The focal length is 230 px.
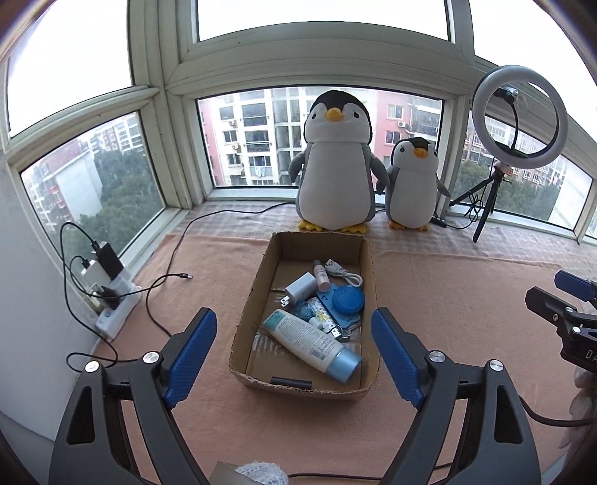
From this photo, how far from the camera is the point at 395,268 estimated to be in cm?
41.0

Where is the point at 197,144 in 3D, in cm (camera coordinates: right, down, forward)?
(-26.3, -28.8, 54.7)

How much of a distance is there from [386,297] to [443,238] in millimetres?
256

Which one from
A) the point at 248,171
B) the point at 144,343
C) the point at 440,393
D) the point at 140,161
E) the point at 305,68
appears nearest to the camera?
the point at 440,393

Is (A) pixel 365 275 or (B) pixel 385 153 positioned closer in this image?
(A) pixel 365 275

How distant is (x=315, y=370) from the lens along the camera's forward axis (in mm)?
274

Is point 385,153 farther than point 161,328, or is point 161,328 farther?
point 385,153

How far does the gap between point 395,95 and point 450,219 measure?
358 mm

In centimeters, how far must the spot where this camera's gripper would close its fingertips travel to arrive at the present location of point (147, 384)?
9.0

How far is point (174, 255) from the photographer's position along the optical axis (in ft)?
1.560

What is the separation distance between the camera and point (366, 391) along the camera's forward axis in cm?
20.2

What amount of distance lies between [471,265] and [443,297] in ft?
0.459

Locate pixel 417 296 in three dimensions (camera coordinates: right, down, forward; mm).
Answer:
(217, 84, 355)

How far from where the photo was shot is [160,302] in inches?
14.80

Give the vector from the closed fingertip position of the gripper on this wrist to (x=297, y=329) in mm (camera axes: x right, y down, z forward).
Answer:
(6, 73, 162)

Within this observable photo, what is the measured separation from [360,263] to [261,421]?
303 millimetres

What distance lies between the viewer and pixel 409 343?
78mm

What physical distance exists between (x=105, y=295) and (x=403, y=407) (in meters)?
0.506

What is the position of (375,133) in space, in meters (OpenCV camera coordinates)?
(0.201, -0.282, 0.489)

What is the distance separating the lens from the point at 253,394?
25.6cm

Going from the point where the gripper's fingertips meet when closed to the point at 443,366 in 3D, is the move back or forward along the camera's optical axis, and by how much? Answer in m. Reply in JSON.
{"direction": "back", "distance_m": 0.069}

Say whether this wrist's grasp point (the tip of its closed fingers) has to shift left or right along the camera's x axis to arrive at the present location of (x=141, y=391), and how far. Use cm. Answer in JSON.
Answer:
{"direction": "left", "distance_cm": 4.8}

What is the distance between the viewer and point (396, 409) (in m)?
0.221

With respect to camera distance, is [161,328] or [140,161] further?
[140,161]

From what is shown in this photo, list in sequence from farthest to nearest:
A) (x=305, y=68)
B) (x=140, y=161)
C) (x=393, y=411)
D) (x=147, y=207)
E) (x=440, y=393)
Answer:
(x=147, y=207) → (x=140, y=161) → (x=305, y=68) → (x=393, y=411) → (x=440, y=393)

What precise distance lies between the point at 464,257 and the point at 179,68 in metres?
0.796

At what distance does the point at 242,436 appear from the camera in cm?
21.1
